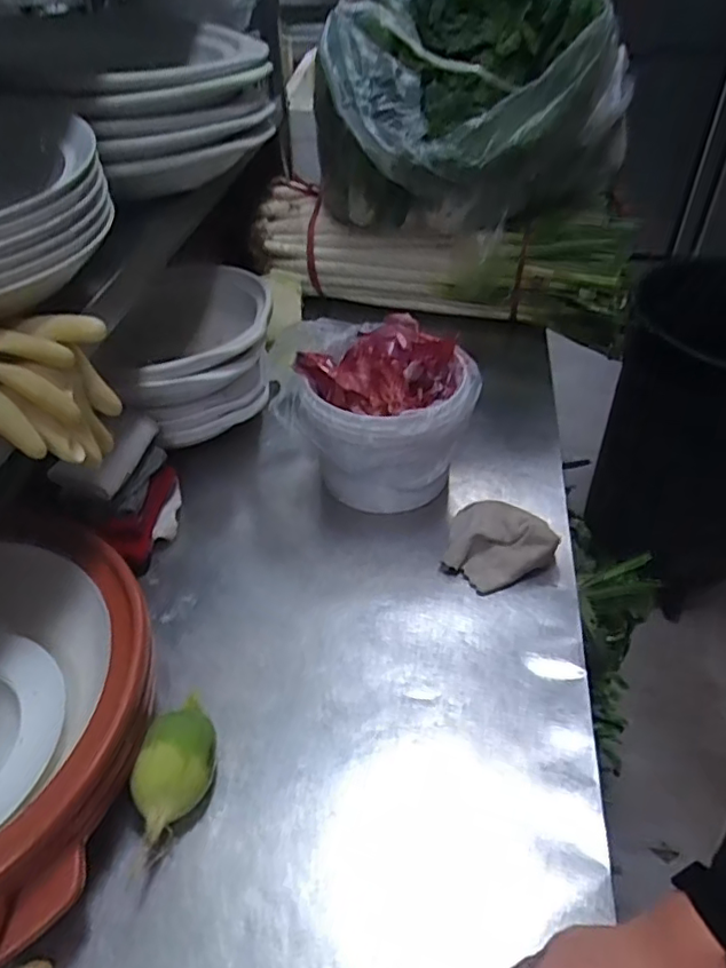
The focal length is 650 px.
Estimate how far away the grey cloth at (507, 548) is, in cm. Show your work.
Edge pixels: (445, 548), (557, 548)
Actual size ≈ 13.1 cm
Apparent size = 557 − 445 = 112 px
Depth = focal length × actual size ÷ apparent size = 650 × 13.1 ÷ 112 = 76.0 cm
